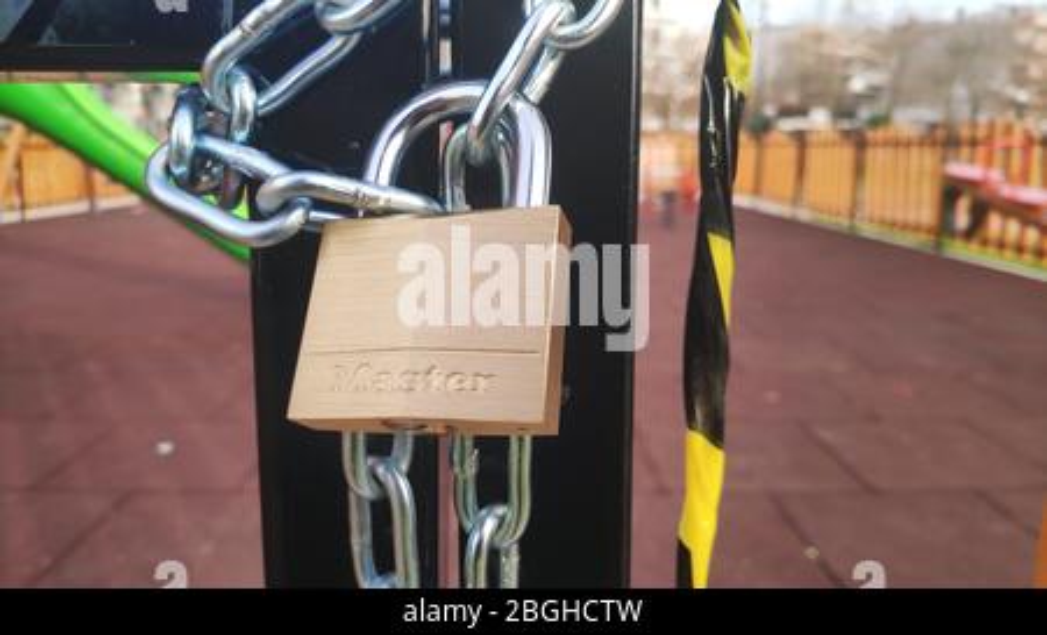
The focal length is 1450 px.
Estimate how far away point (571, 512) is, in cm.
32.4
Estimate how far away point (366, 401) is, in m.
0.272
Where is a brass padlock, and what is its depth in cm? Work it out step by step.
Pixel: (440, 317)
Edge pixels: (291, 419), (568, 226)
Apparent size = √((568 − 291)² + (419 − 226)²) = 338 px
Real size ≈ 6.4 cm
Depth = focal length × real size ÷ apparent size = 1450 × 6.4 ÷ 338 = 27.5 cm
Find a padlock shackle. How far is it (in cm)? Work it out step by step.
Pixel: (464, 103)
Edge pixels: (382, 126), (550, 150)
Apparent size = √((550 − 382)² + (150 − 126)²) = 170 px
Real size ≈ 3.3 cm
Depth = focal length × real size ÷ apparent size = 1450 × 3.3 ÷ 170 = 28.1 cm
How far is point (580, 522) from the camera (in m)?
0.324
